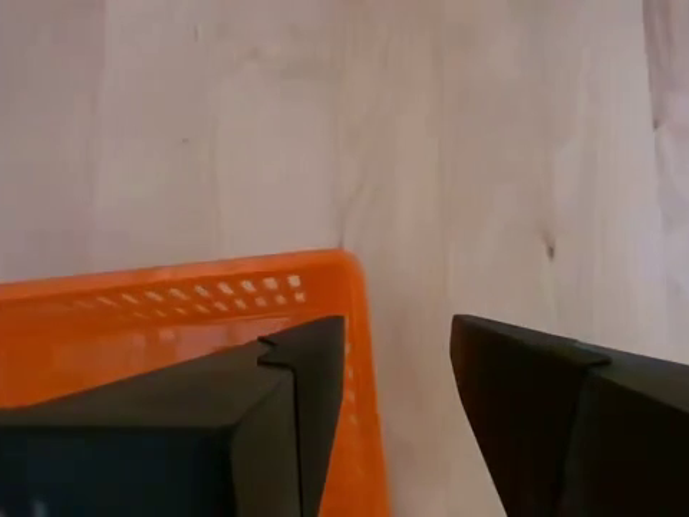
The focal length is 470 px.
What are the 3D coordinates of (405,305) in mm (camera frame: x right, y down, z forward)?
(24, 18, 183)

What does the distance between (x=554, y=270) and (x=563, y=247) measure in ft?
0.03

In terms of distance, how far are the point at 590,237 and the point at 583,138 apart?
4.3 centimetres

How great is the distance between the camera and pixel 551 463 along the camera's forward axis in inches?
2.60

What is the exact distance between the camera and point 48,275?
0.17 metres

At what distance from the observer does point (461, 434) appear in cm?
18.0

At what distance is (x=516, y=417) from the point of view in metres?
0.08

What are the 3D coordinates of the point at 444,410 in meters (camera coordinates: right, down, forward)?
(0.039, 0.059, 0.180)

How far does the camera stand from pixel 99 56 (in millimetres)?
183

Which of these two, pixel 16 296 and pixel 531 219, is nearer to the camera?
pixel 16 296

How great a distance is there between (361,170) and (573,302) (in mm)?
103

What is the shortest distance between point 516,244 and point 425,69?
0.268ft

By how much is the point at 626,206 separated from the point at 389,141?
0.10 metres

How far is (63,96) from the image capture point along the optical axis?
7.10 inches

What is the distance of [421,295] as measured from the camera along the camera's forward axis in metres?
0.18

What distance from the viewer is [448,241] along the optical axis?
0.612 ft

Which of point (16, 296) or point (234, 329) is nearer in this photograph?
point (16, 296)

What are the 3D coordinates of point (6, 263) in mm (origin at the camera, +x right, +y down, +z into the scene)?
(-125, 2, 172)

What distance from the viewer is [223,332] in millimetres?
179
